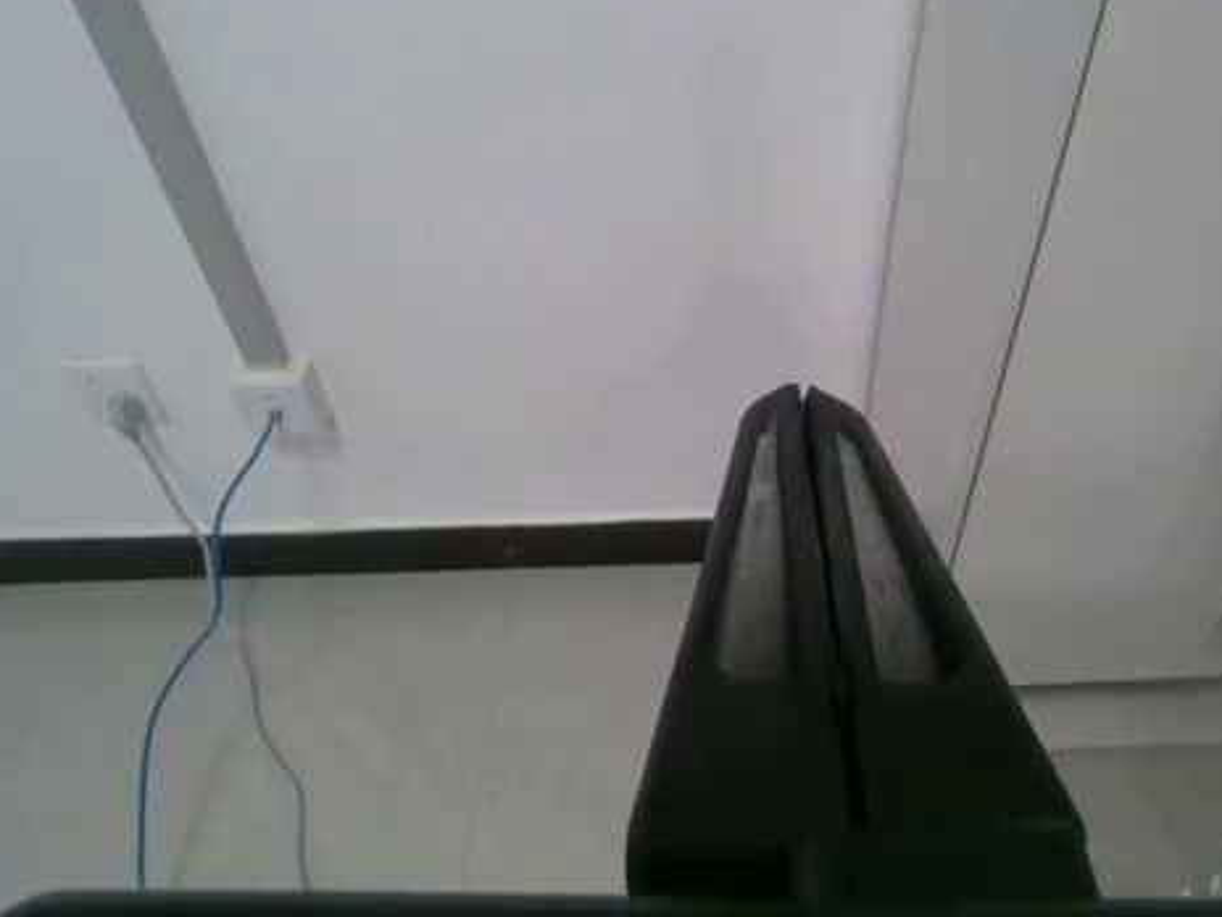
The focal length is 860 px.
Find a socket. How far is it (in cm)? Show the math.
Pixel: (288, 391)
Endpoints: (244, 416), (322, 392)
Span in pixels = sqrt((322 - 244)^2 + (416 - 392)^2) = 82 px
Physical span ≈ 6.4 cm
Depth = focal length * physical span / span in pixels = 860 * 6.4 / 82 = 67.1 cm
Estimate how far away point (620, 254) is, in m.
0.622
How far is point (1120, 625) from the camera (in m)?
0.604
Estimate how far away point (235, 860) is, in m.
0.664
